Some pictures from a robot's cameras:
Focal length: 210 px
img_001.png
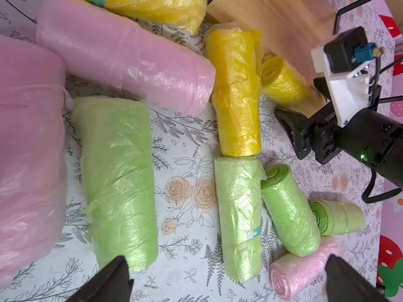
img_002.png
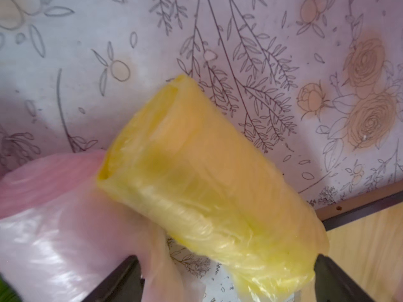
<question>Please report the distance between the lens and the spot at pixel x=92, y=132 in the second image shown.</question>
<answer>4.4 inches, roughly.</answer>
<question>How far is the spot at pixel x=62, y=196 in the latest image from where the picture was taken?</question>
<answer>Roughly 3.4 inches.</answer>
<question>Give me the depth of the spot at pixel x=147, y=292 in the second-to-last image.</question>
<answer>9.4 inches or so.</answer>
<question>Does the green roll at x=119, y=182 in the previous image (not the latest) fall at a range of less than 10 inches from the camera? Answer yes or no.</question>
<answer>yes</answer>
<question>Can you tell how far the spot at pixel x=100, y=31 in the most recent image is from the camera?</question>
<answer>It's about 3.7 inches away.</answer>
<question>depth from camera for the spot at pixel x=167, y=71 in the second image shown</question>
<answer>Approximately 4.1 inches.</answer>
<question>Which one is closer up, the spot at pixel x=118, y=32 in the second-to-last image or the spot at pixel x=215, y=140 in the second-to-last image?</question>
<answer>I'd say the spot at pixel x=118, y=32 in the second-to-last image.</answer>
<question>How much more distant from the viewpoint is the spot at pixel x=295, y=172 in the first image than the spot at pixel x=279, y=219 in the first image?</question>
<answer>2.4 inches behind.</answer>
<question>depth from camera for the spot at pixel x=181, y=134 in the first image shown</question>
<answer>I'd say 9.9 inches.</answer>
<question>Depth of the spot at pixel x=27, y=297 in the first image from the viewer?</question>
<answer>Somewhere near 7.7 inches.</answer>
